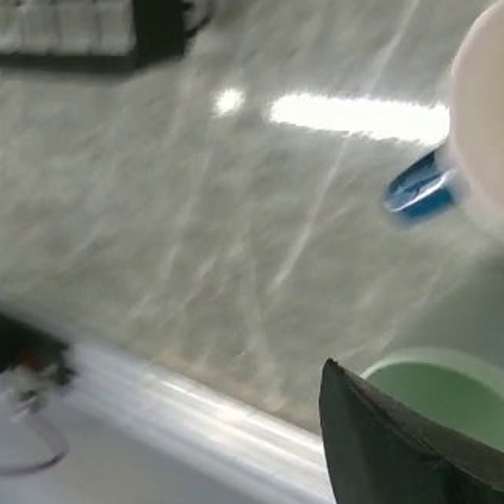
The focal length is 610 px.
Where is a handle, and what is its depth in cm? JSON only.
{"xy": [419, 195], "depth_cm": 20.9}
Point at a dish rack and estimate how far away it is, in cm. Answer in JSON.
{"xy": [105, 2], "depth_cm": 37.5}
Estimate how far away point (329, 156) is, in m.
0.330
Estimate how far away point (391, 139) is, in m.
0.305
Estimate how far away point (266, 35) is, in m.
0.320
